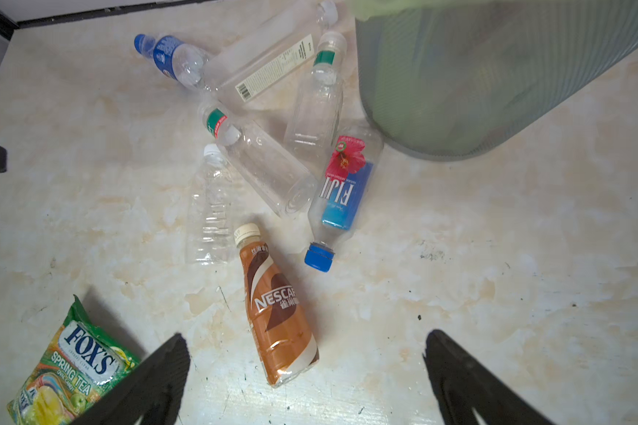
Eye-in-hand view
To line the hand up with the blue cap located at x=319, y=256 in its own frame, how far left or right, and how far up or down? right: 1.8 centimeters and down: 8.2 centimeters
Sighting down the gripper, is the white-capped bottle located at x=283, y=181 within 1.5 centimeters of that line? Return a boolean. false
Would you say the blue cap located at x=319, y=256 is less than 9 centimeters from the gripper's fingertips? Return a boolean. false
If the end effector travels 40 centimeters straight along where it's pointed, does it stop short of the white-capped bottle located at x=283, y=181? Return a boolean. false
